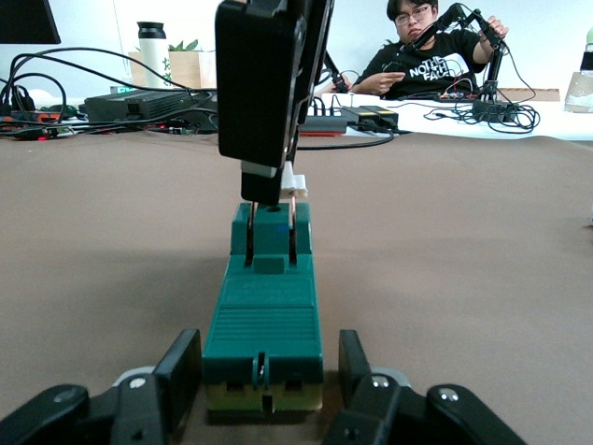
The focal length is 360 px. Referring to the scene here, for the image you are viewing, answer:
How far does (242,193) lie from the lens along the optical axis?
0.187m

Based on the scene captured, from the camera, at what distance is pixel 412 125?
780 millimetres

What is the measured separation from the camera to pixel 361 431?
0.084 m

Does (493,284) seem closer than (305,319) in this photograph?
No

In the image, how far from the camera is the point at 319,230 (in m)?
0.286

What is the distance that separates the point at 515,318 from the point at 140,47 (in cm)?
105.8

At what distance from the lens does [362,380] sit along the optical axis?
4.53 inches

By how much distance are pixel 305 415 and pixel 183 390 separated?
0.047 m

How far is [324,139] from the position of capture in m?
0.599

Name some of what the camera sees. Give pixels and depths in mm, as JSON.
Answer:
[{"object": "load switch", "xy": [264, 320], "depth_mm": 142}]

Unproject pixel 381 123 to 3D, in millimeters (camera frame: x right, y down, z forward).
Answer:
(168, -195, 716)

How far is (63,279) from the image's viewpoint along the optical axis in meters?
0.221

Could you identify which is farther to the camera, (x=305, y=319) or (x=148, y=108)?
(x=148, y=108)

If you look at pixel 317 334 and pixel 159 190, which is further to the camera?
pixel 159 190

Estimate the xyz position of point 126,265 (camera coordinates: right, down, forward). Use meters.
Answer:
(-0.112, 0.028, 0.237)

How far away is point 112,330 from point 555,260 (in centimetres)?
27.7

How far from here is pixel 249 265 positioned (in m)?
0.177

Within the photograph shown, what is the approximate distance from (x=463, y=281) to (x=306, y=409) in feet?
0.437
